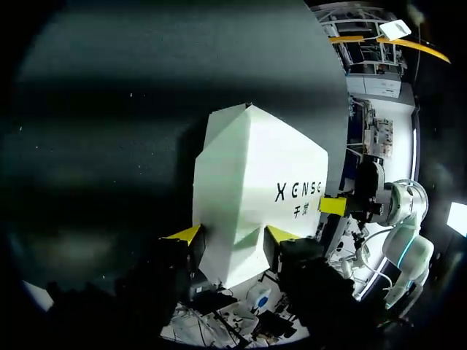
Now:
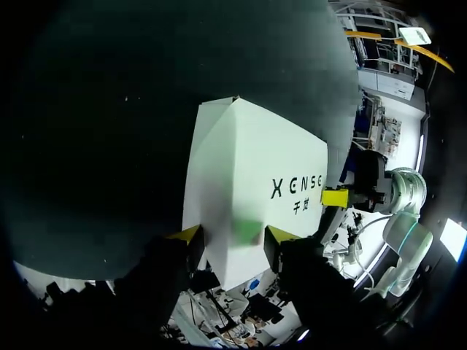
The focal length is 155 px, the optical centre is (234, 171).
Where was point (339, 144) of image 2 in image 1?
[336, 151]
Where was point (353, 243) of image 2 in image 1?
[360, 247]
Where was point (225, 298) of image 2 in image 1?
[233, 318]
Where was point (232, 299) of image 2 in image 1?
[241, 318]
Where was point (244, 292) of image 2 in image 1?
[252, 310]
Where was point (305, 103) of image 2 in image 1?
[303, 111]
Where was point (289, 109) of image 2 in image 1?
[289, 117]
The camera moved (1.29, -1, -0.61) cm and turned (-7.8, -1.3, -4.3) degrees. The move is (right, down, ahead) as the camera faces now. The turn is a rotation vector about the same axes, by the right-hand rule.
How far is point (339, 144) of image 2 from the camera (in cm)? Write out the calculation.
Match in image 1: (336, 151)
Lens distortion: too large to triangulate
Estimated depth ≈ 40.9 cm
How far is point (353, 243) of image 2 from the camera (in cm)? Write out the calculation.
Match in image 1: (360, 247)
Lens distortion: too large to triangulate
Estimated depth ≈ 97.1 cm
